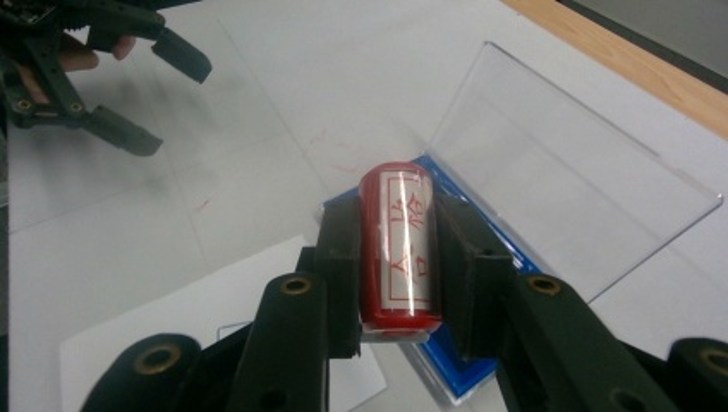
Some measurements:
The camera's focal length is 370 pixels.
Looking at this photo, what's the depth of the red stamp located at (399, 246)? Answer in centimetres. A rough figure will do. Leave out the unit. 9
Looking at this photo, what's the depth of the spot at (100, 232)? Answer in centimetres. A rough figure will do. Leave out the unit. 24
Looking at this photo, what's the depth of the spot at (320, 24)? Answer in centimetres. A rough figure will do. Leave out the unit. 39
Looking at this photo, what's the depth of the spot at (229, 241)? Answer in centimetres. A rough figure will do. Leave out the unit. 24
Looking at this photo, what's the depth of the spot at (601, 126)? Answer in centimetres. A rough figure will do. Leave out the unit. 18
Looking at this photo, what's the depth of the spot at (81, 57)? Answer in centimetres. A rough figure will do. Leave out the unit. 25
